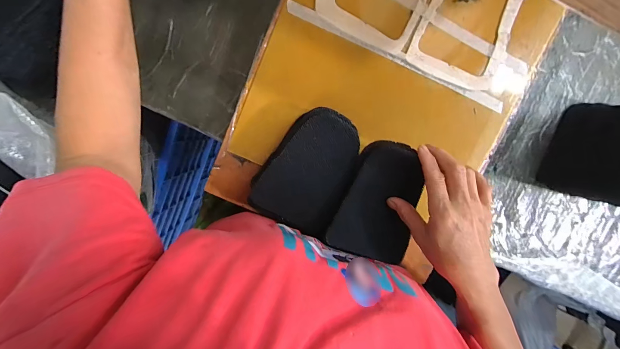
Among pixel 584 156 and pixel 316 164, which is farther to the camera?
pixel 584 156

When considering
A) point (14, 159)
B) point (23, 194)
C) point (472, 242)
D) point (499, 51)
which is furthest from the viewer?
point (499, 51)

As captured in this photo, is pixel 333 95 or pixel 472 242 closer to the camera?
pixel 472 242

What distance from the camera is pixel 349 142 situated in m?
0.352

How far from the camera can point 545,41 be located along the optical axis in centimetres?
39.9

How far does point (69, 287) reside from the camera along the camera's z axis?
177mm

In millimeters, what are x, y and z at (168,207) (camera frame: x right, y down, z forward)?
(-377, 89, 776)

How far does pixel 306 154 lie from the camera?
353 millimetres

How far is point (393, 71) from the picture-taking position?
0.397 meters

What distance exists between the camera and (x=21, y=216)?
21.4 cm

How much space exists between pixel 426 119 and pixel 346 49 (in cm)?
14.6

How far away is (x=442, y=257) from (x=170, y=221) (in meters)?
0.752

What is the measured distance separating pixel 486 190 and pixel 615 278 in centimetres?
40.1

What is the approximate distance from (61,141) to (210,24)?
0.254 m

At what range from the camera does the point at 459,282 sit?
0.300 meters

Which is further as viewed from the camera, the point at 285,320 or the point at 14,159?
the point at 14,159

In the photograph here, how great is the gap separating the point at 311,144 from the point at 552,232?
444 mm

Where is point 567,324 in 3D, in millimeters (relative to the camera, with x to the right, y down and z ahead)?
(1168, 681, 1321)

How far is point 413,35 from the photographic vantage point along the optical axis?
1.288 ft

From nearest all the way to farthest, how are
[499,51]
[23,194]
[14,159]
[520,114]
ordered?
[23,194] → [14,159] → [499,51] → [520,114]

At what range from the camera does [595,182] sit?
0.395 meters

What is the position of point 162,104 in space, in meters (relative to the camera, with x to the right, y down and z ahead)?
(-0.220, -0.104, 0.433)

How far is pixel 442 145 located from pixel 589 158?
19.8 cm
